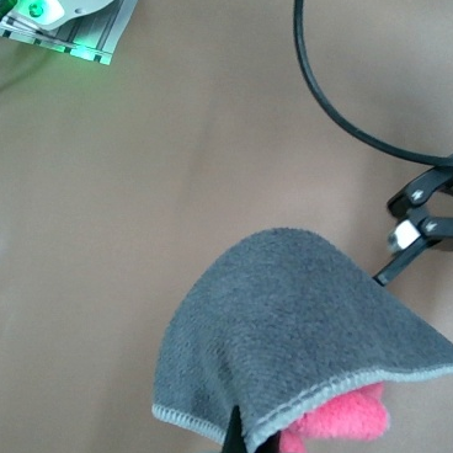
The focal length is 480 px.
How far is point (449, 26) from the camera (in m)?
0.604
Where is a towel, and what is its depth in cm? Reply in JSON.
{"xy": [288, 330], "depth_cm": 16.1}
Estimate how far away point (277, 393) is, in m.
0.142
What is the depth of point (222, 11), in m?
0.597
